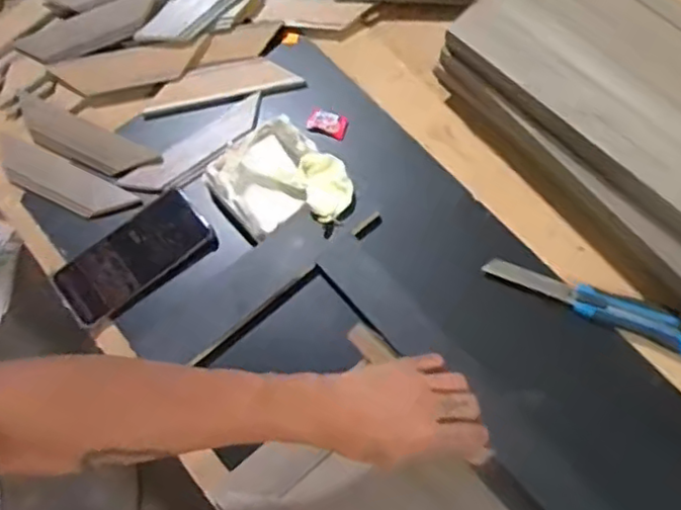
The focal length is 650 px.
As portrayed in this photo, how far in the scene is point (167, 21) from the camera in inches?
30.24

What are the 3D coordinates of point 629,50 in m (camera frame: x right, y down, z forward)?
(0.282, -0.199, 0.625)

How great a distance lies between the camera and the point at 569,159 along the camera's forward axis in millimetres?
652

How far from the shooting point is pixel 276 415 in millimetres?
492

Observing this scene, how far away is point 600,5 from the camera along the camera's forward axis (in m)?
0.635

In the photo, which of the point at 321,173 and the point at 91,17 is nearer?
the point at 321,173

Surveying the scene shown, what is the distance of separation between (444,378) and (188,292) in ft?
0.969

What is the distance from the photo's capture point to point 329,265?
686 millimetres

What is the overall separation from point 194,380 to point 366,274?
26.2 cm

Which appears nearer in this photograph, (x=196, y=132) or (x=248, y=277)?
(x=248, y=277)

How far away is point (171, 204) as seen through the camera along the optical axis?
70.9cm

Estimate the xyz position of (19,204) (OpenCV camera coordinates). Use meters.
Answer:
(-0.359, -0.056, 0.743)

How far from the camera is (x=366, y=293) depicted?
67.9 centimetres

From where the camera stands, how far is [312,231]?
691 mm

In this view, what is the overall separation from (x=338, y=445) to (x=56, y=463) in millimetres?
198

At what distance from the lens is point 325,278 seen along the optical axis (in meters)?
0.682

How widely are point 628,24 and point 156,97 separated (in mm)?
517

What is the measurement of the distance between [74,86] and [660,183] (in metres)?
0.648

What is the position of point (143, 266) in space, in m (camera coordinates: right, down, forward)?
(-0.206, 0.012, 0.689)

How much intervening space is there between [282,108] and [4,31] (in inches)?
13.72
